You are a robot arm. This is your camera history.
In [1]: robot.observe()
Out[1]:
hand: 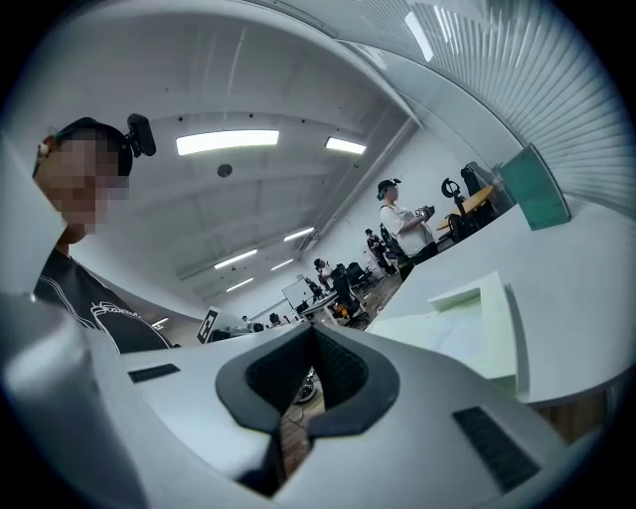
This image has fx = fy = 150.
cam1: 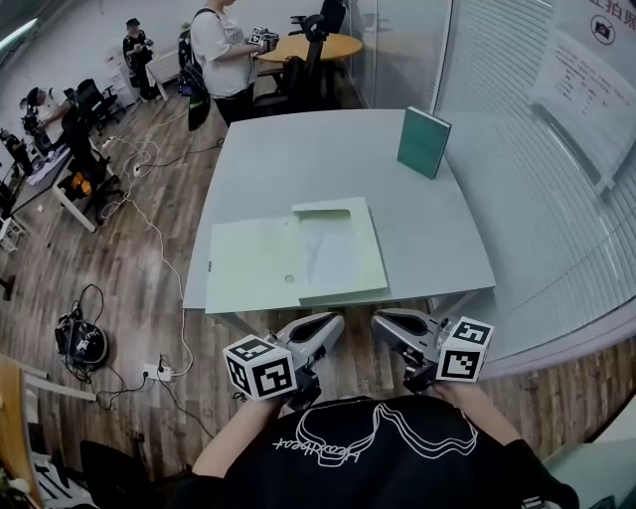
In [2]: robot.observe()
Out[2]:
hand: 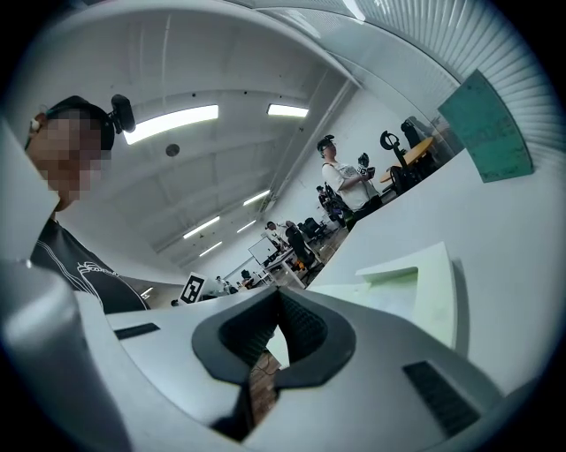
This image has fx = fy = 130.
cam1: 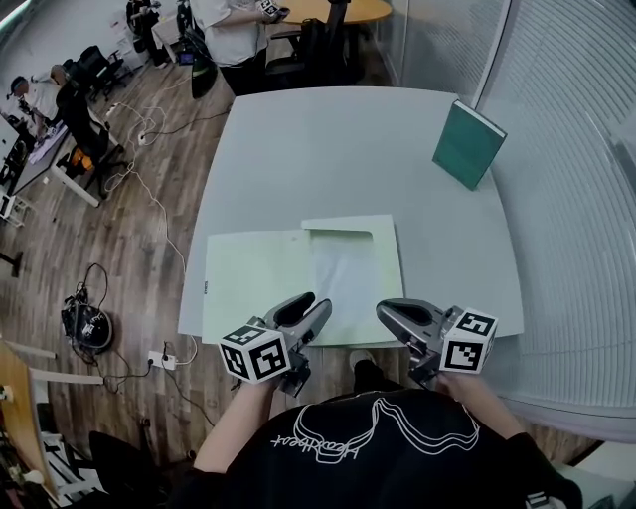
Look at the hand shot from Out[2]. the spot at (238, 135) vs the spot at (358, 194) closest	the spot at (358, 194)
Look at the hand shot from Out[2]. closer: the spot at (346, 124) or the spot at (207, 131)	the spot at (207, 131)
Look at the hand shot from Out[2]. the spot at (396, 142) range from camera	0.9 meters
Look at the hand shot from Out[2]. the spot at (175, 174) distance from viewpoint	2.7 meters
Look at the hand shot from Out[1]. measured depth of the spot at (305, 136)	3.0 meters
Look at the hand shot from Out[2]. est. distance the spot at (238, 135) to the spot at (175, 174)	1.9 meters
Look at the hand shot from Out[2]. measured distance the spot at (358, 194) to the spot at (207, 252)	6.5 meters
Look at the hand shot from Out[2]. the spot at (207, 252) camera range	5.8 meters
